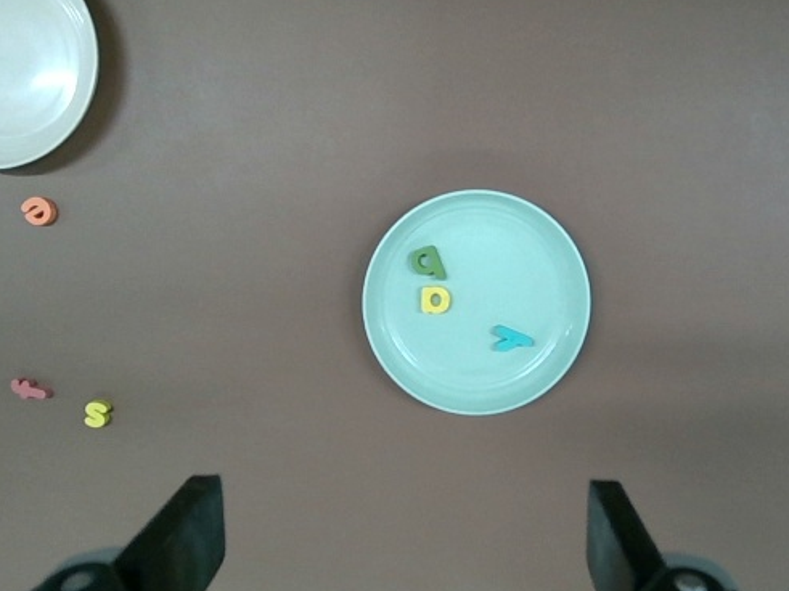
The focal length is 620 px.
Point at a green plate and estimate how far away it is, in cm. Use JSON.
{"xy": [500, 330], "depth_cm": 56.1}
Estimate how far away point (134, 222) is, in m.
0.56
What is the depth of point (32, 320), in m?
0.58
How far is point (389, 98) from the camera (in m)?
0.55
